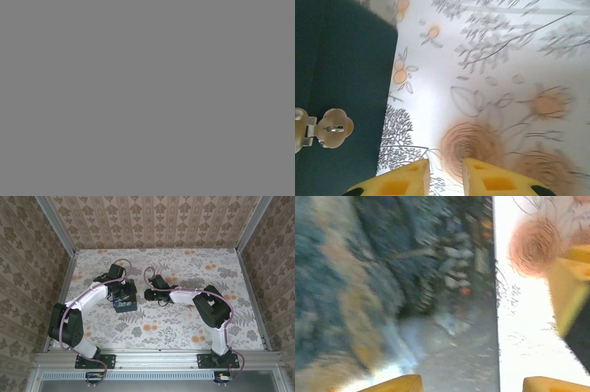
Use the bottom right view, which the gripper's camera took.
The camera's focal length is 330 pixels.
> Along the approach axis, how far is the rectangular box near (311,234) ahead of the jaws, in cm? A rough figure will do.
8
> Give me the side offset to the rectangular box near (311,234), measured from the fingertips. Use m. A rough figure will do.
0.08 left
